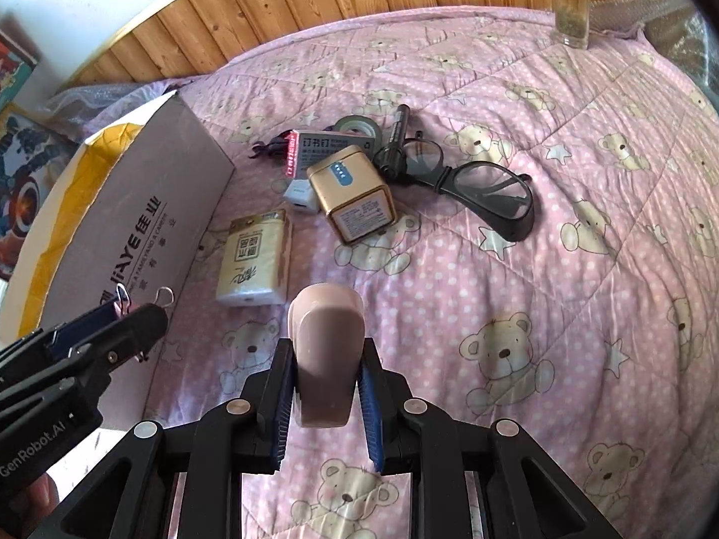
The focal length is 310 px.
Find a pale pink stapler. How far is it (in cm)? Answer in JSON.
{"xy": [327, 314], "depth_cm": 9.9}
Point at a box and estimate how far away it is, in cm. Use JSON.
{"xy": [355, 196], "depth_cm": 19.8}
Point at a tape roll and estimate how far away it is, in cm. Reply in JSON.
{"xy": [360, 124], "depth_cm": 27.6}
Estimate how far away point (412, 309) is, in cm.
19.5
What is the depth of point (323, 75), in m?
0.383
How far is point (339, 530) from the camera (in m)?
0.140
